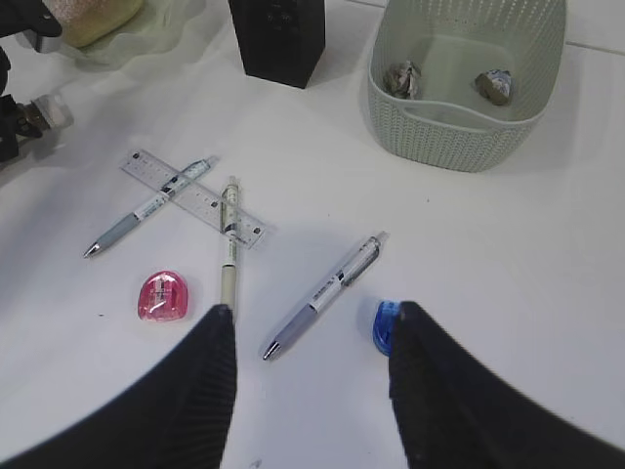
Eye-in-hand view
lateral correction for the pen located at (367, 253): right
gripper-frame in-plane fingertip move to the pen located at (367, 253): 5.5 cm to the right / 12.8 cm down
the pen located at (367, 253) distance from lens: 41.5 cm
